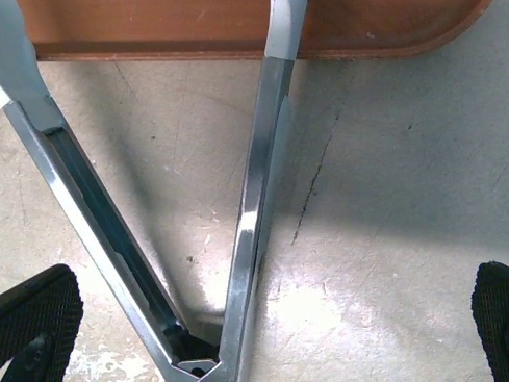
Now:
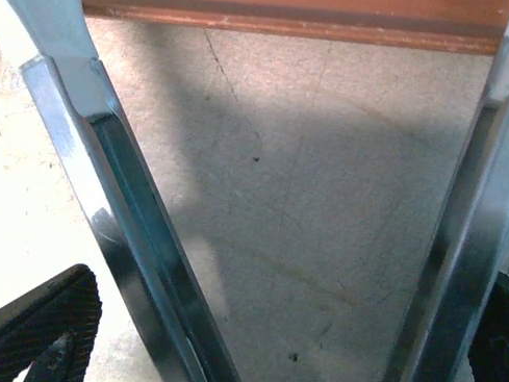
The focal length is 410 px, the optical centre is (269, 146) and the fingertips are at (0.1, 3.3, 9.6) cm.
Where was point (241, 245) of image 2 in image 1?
[150, 192]
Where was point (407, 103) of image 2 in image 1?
[239, 92]
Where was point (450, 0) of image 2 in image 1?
[253, 26]
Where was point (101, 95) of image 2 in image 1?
[53, 117]
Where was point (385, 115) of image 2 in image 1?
[227, 101]
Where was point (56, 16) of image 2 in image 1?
[20, 72]
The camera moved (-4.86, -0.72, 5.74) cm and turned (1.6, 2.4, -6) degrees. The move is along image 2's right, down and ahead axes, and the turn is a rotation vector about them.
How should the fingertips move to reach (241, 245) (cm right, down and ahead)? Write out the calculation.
Match in image 1: (150, 192)
Lens distortion: small
Without the rotation = (150, 192) rotated by (-1.6, -2.4, 6) degrees = (126, 190)
Parallax in x = 126 - 241 = -115 px
Pixels from centre = 126 - 269 = -143 px
Depth = (focal length · move right - pixels from centre · move ahead) / parallax = (410 · (-4.86) - (-143) · 5.74) / (-115) = (-1992.6 - (-820.82)) / (-115) = -1171.78 / (-115) = 10.2 cm
Right of the camera = (x - centre x) · depth / focal length = (241 - 269) · 10.2 / 410 = -0.7 cm
Down from the camera = (y - centre y) · depth / focal length = (245 - 146) · 10.2 / 410 = 2.5 cm
From the fingertips = (right, down, depth) - fingertips = (-0.7, 2.5, 10.2) - (0.1, 3.3, 9.6) = (-0.8, -0.8, 0.6) cm
Between the fingers? maybe
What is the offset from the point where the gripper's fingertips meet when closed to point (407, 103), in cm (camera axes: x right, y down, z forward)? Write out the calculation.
Match in image 1: (239, 92)
Lens distortion: small
Without the rotation = (239, 92) rotated by (-1.6, -2.4, 6) degrees = (227, 100)
Parallax in x = 227 - 407 = -180 px
Pixels from centre = 227 - 269 = -42 px
Depth = (focal length · move right - pixels from centre · move ahead) / parallax = (410 · (-4.86) - (-42) · 5.74) / (-180) = (-1992.6 - (-241.08)) / (-180) = -1751.52 / (-180) = 9.7 cm
Right of the camera = (x - centre x) · depth / focal length = (407 - 269) · 9.7 / 410 = 3.3 cm
Down from the camera = (y - centre y) · depth / focal length = (103 - 146) · 9.7 / 410 = -1.0 cm
From the fingertips = (right, down, depth) - fingertips = (3.3, -1.0, 9.7) - (0.1, 3.3, 9.6) = (3.2, -4.3, 0.1) cm
Between the fingers? no
